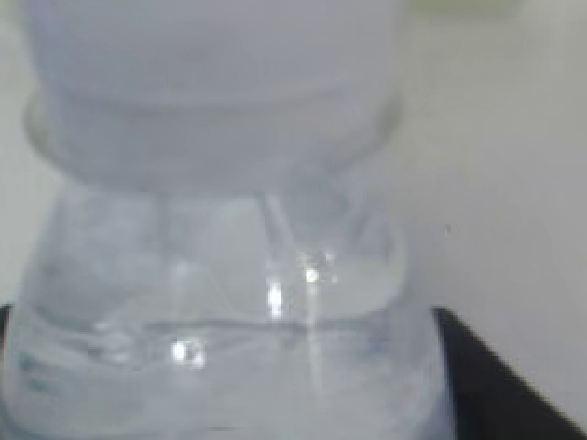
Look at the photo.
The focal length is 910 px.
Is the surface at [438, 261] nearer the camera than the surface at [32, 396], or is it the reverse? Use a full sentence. The nearer to the camera, of the surface at [438, 261] and the surface at [32, 396], is the surface at [32, 396].
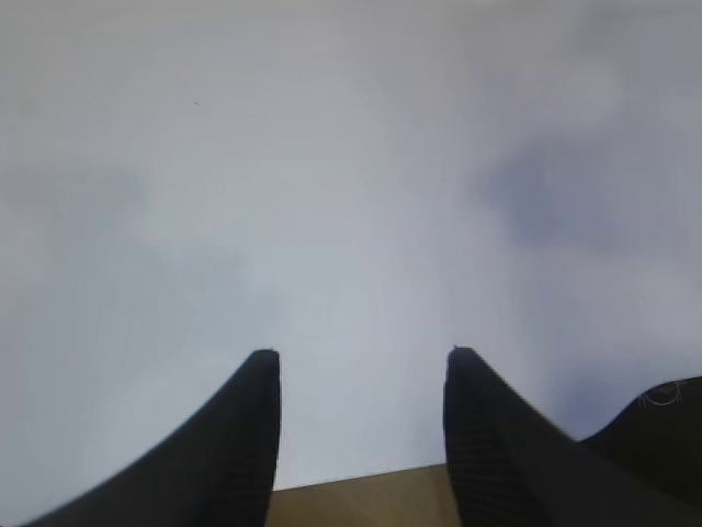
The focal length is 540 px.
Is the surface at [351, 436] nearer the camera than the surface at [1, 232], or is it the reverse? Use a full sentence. The nearer to the camera, of the surface at [351, 436] and the surface at [1, 232], is the surface at [351, 436].
